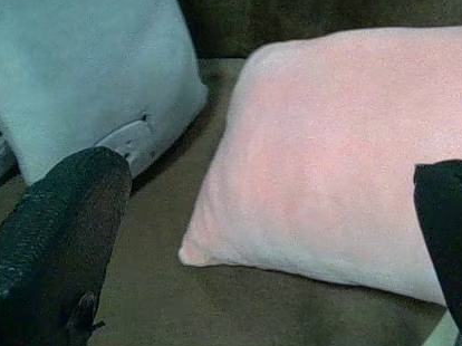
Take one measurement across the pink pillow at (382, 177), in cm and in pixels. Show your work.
True size: about 23.8 cm
Opposite edges: (382, 29), (382, 289)
Size in the image = 289 - 29 = 260 px
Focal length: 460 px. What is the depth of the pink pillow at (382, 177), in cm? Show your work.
Distance = focal length * true size / size in the image = 460 * 23.8 / 260 = 42.1 cm
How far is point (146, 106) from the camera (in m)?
0.470
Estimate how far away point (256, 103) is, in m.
0.455
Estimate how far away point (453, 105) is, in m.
0.354
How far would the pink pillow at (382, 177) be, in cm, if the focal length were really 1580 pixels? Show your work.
Distance = focal length * true size / size in the image = 1580 * 23.8 / 260 = 144.6 cm
